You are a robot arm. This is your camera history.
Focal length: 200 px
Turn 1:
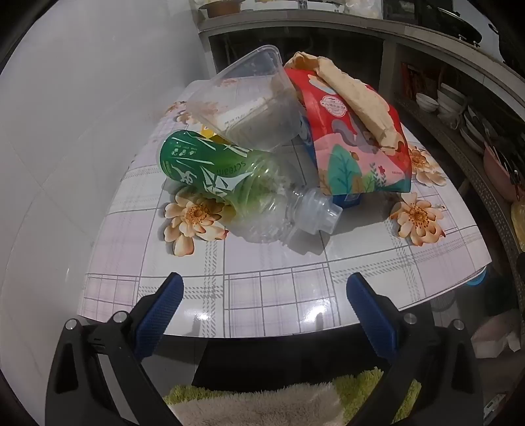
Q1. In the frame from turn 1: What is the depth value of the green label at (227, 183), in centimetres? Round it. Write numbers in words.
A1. eighteen centimetres

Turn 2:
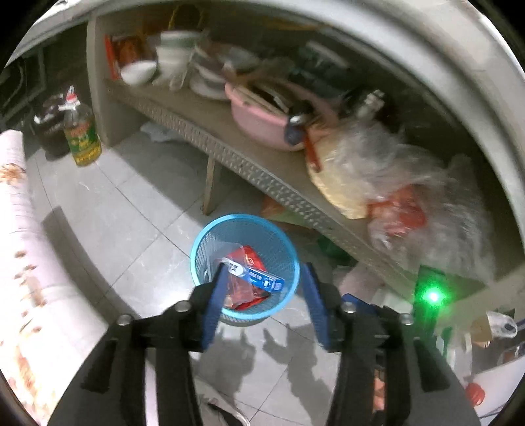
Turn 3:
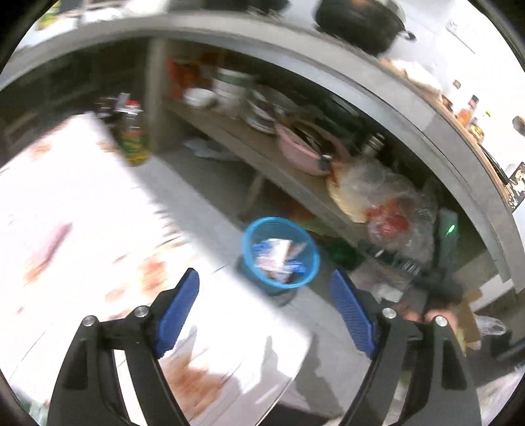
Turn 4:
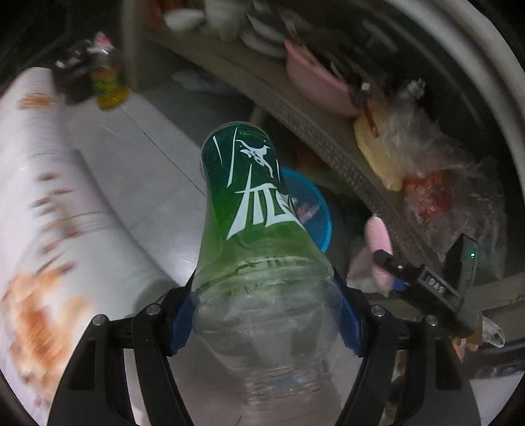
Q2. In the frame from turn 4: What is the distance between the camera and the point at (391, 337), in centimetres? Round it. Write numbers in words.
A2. five centimetres

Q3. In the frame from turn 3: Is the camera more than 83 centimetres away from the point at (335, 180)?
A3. no

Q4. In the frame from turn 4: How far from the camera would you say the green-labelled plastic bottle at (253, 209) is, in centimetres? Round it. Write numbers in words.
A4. ten centimetres

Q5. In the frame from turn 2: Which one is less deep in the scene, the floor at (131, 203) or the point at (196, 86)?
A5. the point at (196, 86)

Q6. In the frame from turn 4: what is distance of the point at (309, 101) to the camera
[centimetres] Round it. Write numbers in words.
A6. thirty-eight centimetres

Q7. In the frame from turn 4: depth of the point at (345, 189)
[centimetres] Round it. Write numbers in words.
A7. sixty-three centimetres

